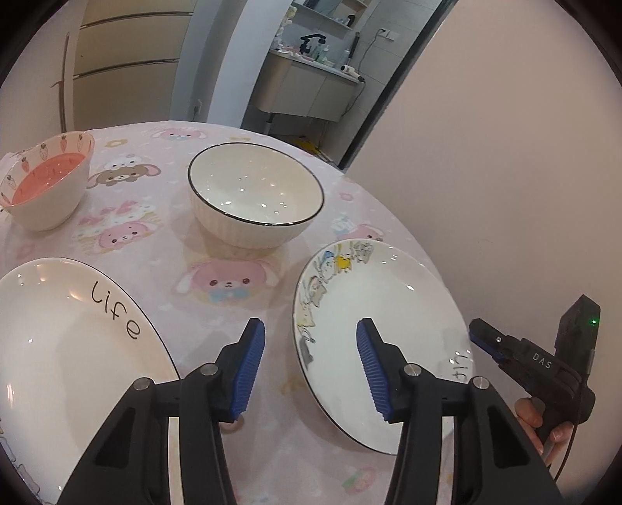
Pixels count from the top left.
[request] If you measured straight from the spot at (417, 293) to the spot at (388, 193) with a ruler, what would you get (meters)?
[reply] 0.327 meters
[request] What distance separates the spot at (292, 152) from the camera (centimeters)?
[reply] 37.0 centimeters
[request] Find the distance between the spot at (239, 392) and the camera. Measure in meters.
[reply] 0.072 meters
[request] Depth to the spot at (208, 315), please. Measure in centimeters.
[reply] 16.3 centimeters
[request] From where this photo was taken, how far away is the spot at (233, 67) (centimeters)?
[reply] 89.8 centimeters
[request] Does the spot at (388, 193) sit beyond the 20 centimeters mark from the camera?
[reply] Yes
